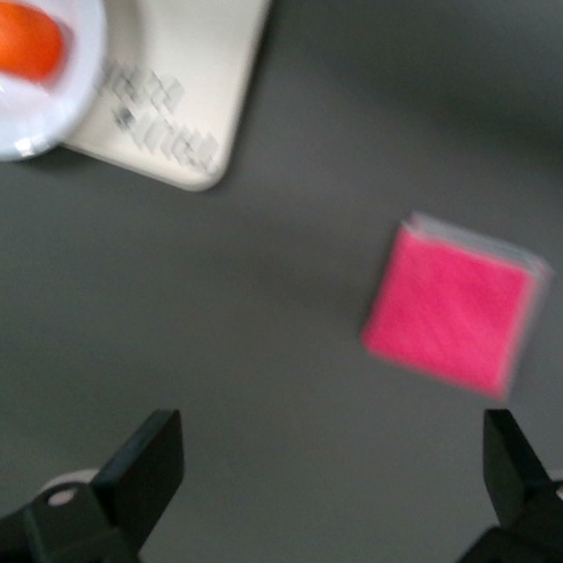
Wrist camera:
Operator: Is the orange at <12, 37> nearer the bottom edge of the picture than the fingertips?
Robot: No.
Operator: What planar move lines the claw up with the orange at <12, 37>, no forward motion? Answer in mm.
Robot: 268 mm left and 200 mm up in the tool frame.
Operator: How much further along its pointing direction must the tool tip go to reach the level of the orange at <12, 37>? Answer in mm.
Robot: About 279 mm.
